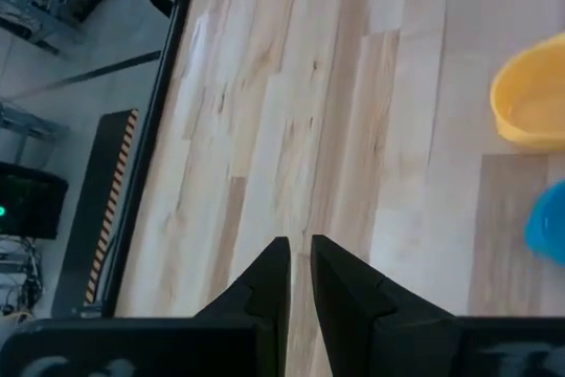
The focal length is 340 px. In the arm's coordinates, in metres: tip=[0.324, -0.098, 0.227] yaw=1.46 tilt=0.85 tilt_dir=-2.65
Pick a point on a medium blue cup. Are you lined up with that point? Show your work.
Medium blue cup: pixel (562, 226)
Going straight down, the gripper lands at: (425, 286)
Error right in the picture ≈ 0.099 m
Error up in the picture ≈ 0.034 m
Picture right, in the arm's axes = (cos(yaw), sin(yaw)) = (cos(1.46), sin(1.46)) = (0.111, 0.994)
Picture up, in the arm's axes = (-sin(yaw), cos(yaw)) = (-0.994, 0.111)
Move = error right * picture right + error up * picture up = 0.099 * (0.111, 0.994) + 0.034 * (-0.994, 0.111) = (-0.023, 0.102) m
Target = tip + move = (0.324, -0.098) + (-0.023, 0.102) = (0.301, 0.004) m
Length of the move = sqrt((-0.023)^2 + 0.102^2) = 0.105 m
Lined up (within 0.02 m)? 0.105 >= 0.02, so no
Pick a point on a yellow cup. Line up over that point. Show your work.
Yellow cup: pixel (543, 95)
Going straight down, the gripper lands at: (425, 286)
Error right in the picture ≈ 0.114 m
Error up in the picture ≈ 0.148 m
Picture right, in the arm's axes = (cos(yaw), sin(yaw)) = (cos(1.46), sin(1.46)) = (0.111, 0.994)
Picture up, in the arm's axes = (-sin(yaw), cos(yaw)) = (-0.994, 0.111)
Move = error right * picture right + error up * picture up = 0.114 * (0.111, 0.994) + 0.148 * (-0.994, 0.111) = (-0.134, 0.130) m
Target = tip + move = (0.324, -0.098) + (-0.134, 0.130) = (0.190, 0.032) m
Length of the move = sqrt((-0.134)^2 + 0.130^2) = 0.187 m
Lined up to begin with (within 0.02 m)? 0.187 >= 0.02, so no
